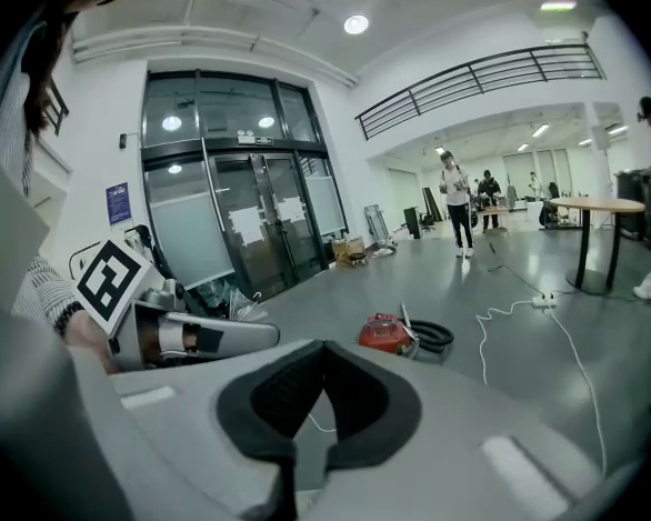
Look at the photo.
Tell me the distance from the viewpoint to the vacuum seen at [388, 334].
Around 0.66 m.
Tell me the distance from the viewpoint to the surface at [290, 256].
Around 2.93 m.
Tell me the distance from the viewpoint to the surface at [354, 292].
Around 2.13 m.
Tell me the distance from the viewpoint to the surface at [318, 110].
Around 3.23 m.
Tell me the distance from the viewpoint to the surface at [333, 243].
Around 3.44 m.
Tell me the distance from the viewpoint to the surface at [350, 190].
Around 3.64 m.
